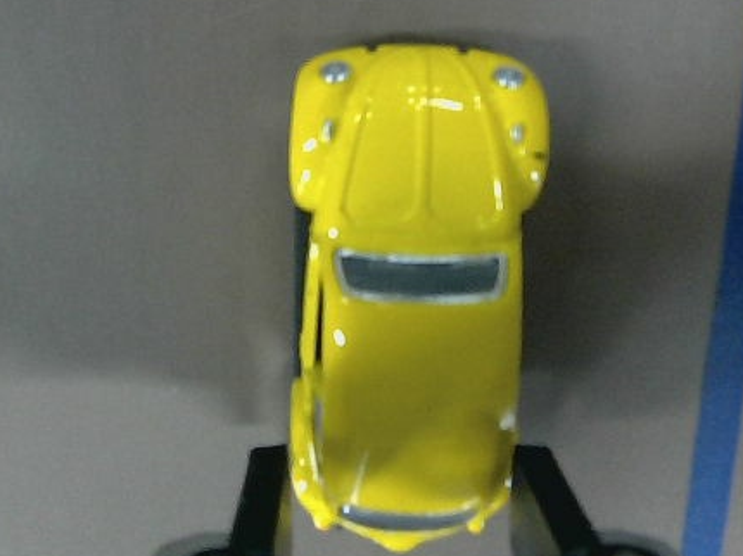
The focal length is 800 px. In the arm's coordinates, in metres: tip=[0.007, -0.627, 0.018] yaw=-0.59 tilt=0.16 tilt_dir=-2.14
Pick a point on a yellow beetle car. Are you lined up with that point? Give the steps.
Yellow beetle car: at (410, 284)
Going straight down, the gripper lands at: (408, 485)
Offset right in the image ≈ -0.001 m
Offset up in the image ≈ 0.049 m
Image right, in the arm's axes = (cos(yaw), sin(yaw)) = (cos(-0.59), sin(-0.59)) = (0.831, -0.556)
Image up, in the arm's axes = (-sin(yaw), cos(yaw)) = (0.556, 0.831)
Move = offset right × image right + offset up × image up = -0.001 × (0.831, -0.556) + 0.049 × (0.556, 0.831) = (0.026, 0.041) m
Goal = tip + move = (0.007, -0.627) + (0.026, 0.041) = (0.033, -0.586) m
Distance to move = √(0.026² + 0.041²) = 0.049 m
Lined up (within 0.02 m)? 0.049 ≥ 0.02, so no
